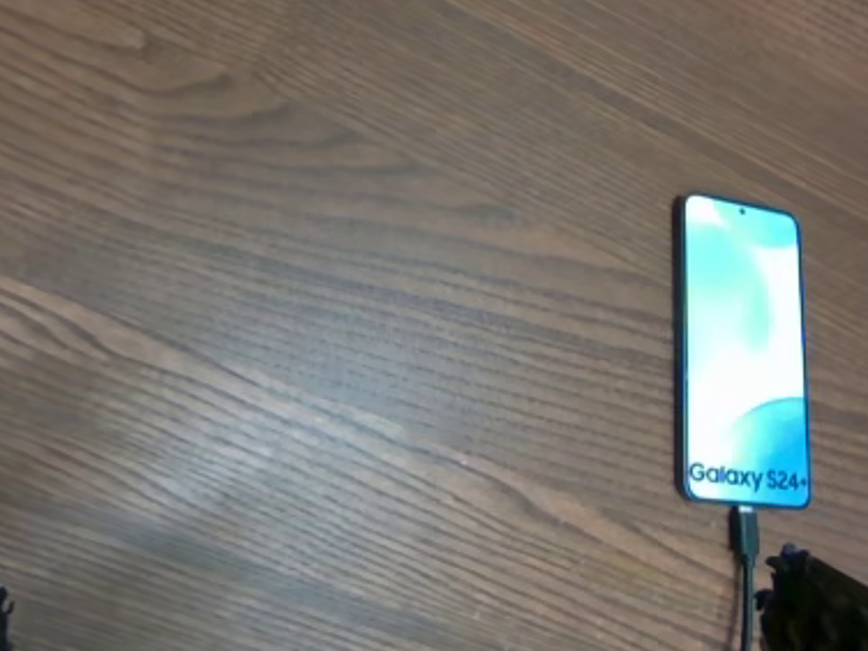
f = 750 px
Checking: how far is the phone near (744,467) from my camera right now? 36.6 cm
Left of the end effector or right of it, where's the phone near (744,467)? right
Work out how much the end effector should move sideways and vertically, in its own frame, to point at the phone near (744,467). 18.7 cm right, 14.8 cm down
